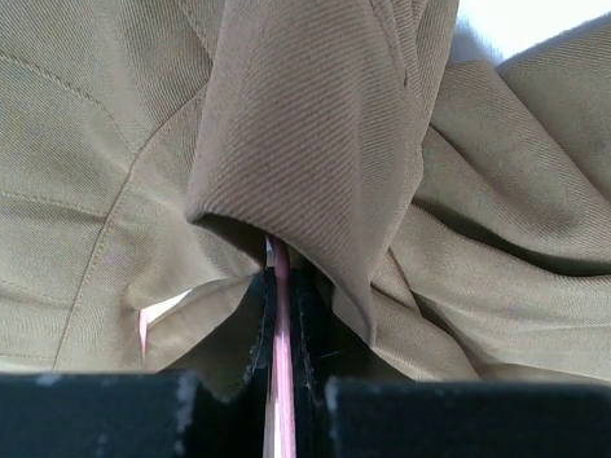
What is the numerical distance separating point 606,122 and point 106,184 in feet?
0.476

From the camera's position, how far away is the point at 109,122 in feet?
0.457

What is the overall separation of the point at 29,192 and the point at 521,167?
0.464ft

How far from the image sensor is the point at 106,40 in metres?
0.126

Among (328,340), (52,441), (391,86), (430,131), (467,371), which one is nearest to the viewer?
(52,441)

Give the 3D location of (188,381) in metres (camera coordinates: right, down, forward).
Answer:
(-0.008, 0.010, 0.033)

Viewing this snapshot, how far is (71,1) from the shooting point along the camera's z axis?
4.73 inches

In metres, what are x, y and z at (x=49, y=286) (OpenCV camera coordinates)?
(-0.088, 0.020, 0.169)

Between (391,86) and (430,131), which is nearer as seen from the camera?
(391,86)

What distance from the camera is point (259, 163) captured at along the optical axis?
0.285 feet

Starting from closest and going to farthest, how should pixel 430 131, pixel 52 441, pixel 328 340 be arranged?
pixel 52 441 < pixel 328 340 < pixel 430 131

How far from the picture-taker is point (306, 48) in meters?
0.091

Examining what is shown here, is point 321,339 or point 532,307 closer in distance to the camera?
point 321,339

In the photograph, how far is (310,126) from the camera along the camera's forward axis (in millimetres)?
90

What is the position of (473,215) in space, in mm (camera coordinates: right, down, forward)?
(49, -4, 151)

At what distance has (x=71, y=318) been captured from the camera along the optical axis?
0.590ft

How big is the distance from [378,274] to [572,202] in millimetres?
59

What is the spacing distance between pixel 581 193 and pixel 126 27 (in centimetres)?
12.9

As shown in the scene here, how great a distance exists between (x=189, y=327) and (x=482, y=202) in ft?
0.382

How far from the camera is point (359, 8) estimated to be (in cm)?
9.6

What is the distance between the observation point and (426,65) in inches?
4.98

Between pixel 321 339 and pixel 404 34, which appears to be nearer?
pixel 321 339

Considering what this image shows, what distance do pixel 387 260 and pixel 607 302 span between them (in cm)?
6.8
